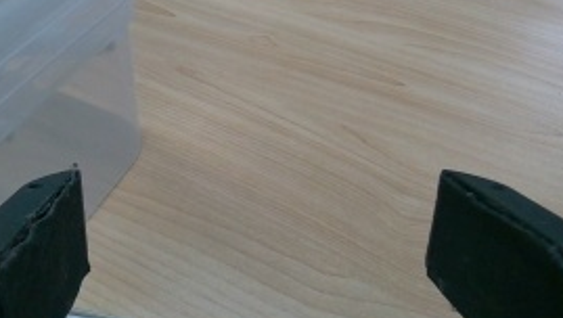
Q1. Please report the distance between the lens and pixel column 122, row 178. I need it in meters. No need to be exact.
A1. 0.24

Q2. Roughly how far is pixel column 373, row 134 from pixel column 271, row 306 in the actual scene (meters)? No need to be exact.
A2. 0.13

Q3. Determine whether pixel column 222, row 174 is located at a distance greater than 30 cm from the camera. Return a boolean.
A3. false

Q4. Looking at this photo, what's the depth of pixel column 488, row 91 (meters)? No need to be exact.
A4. 0.33

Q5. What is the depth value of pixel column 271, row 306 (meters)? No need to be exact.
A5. 0.21

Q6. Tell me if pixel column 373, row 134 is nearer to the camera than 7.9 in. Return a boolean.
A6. false

